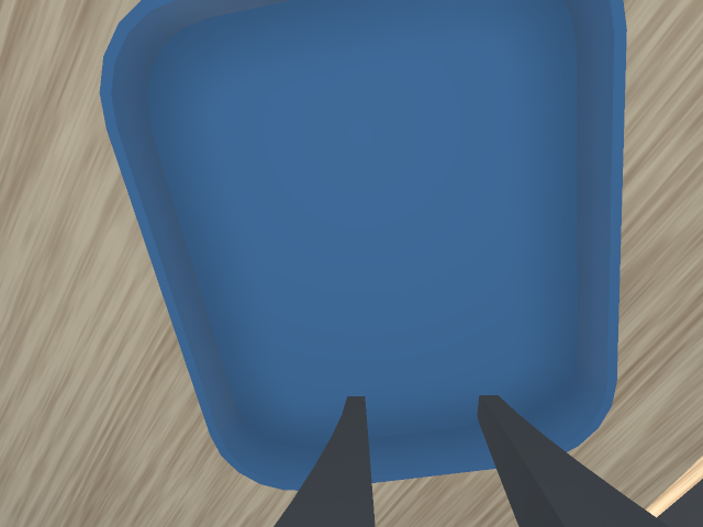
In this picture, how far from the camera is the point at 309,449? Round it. 30 centimeters
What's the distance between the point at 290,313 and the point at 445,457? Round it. 14 centimeters
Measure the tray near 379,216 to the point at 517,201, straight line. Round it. 8 centimeters
